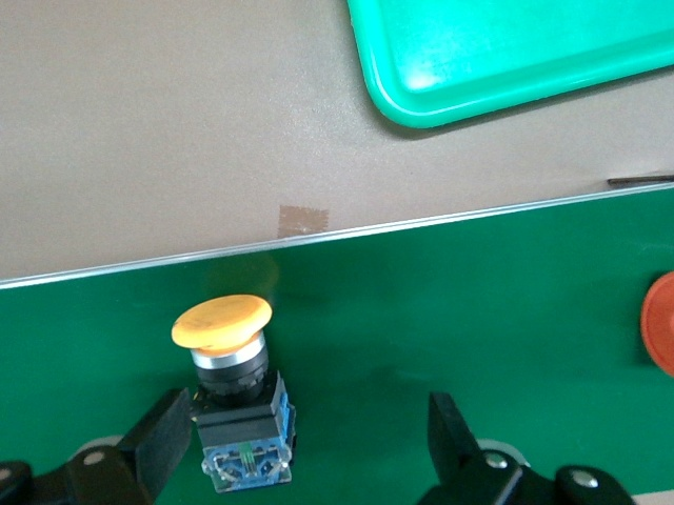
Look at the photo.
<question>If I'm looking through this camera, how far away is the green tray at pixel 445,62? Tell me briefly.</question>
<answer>From the lens, the green tray at pixel 445,62 is about 23.1 centimetres away.</answer>
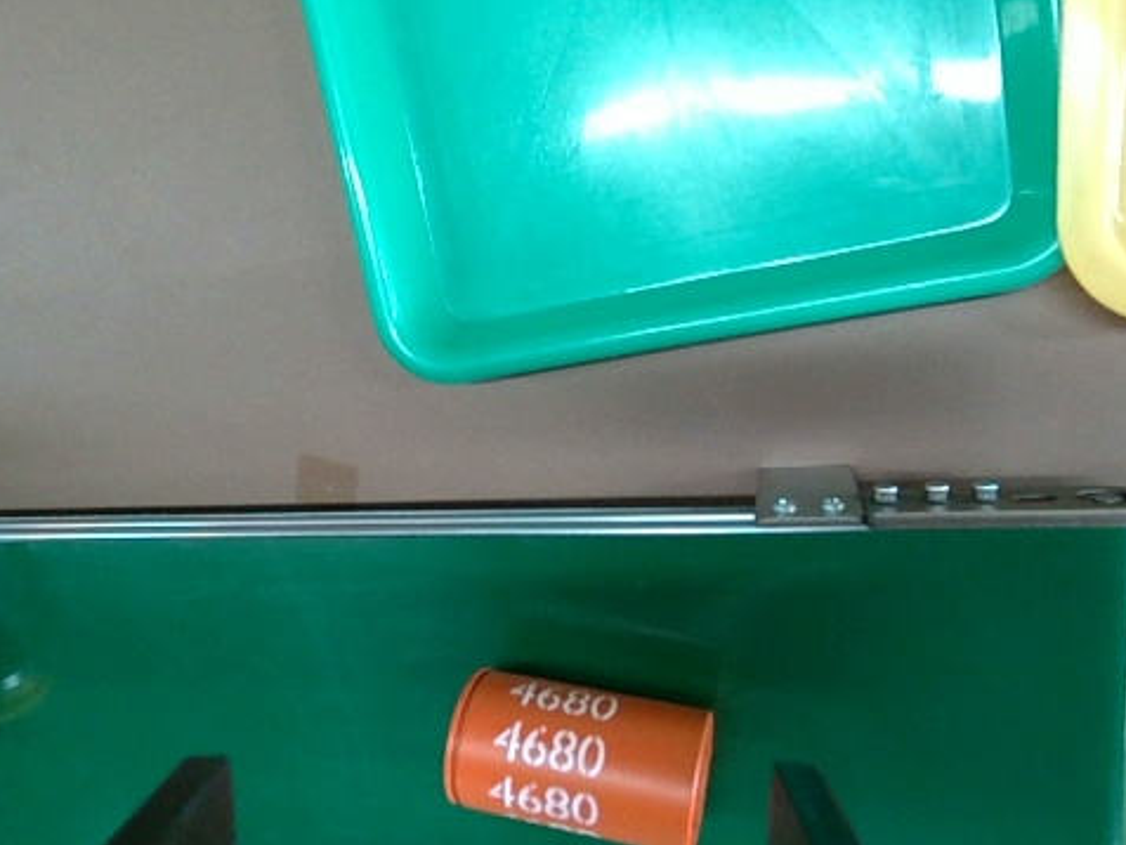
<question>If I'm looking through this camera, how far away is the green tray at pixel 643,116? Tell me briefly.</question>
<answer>From the lens, the green tray at pixel 643,116 is about 33.1 centimetres away.</answer>
